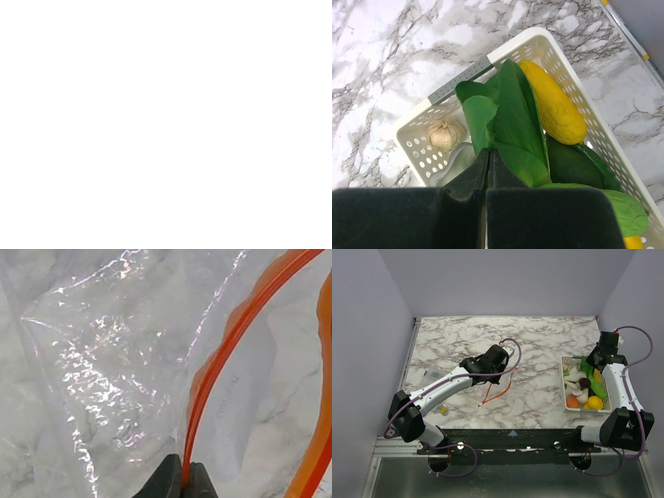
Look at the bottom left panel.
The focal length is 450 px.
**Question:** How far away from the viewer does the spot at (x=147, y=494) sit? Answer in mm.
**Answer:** around 107 millimeters

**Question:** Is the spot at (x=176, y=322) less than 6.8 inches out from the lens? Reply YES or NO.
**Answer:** NO

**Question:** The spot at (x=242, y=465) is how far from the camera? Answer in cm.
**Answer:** around 29 centimeters

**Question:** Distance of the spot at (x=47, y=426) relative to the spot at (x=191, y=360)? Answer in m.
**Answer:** around 0.11 meters

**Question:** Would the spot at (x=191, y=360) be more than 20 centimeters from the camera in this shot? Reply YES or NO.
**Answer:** YES

